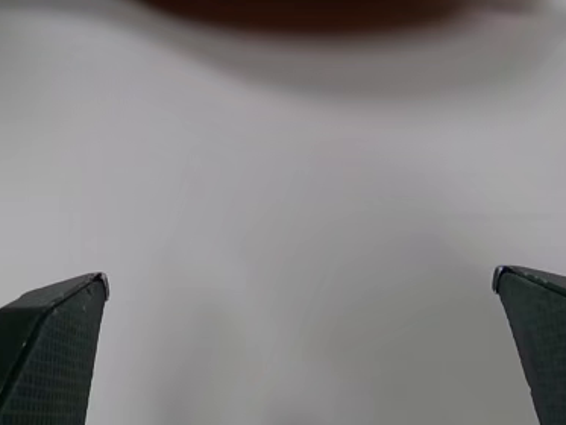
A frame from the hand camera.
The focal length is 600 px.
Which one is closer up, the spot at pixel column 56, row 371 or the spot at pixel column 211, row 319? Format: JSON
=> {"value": "spot at pixel column 56, row 371"}
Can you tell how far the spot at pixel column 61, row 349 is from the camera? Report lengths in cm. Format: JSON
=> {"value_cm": 7.8}
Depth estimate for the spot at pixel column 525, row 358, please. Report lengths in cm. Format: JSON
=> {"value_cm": 9.6}
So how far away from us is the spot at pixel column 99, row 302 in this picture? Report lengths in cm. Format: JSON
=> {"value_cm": 10.0}
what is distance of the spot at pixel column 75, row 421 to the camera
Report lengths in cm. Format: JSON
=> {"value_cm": 8.3}
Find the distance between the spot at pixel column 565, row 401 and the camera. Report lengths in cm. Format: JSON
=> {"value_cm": 8.4}
